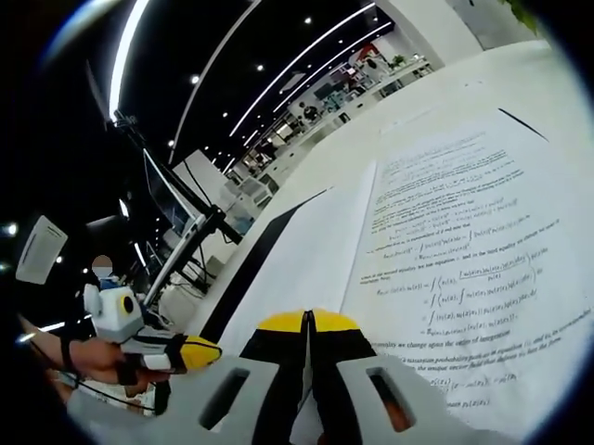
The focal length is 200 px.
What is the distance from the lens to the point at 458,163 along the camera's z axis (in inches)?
4.72

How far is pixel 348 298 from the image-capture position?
12.1cm

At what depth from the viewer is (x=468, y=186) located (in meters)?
0.10

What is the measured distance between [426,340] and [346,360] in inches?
1.48

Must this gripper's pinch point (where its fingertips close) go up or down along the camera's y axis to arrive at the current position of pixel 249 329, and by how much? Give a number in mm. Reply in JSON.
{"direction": "down", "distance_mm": 47}

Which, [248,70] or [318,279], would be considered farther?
[248,70]

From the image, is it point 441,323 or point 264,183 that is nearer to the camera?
point 441,323

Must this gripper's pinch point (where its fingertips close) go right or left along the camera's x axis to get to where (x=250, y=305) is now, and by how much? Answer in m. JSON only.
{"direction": "left", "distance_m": 0.072}

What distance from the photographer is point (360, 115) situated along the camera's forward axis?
0.78 meters

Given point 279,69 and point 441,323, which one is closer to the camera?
point 441,323

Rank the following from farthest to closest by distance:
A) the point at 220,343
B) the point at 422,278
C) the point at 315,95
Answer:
the point at 315,95 → the point at 220,343 → the point at 422,278

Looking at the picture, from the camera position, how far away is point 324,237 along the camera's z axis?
0.693ft

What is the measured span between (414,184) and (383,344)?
133mm

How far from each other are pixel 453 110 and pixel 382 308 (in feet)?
1.01

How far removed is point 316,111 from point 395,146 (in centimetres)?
536.8

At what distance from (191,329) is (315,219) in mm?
351

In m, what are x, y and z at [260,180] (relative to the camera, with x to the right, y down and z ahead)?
(-0.736, -0.778, 3.145)

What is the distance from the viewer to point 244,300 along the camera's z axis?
0.804 feet

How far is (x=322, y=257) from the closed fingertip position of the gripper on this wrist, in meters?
0.07

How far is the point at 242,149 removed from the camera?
5144 millimetres

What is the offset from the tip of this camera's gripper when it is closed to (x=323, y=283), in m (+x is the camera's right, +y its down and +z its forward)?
(0.011, -0.016, 0.028)

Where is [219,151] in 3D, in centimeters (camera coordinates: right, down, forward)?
(-242.0, -215.0, 492.2)

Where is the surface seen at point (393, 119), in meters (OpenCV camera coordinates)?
(0.208, -0.252, 0.374)

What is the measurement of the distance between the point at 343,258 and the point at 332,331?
80mm

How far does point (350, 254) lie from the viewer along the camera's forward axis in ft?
0.51

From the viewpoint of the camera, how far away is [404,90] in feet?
1.91

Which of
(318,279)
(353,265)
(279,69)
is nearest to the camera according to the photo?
(353,265)
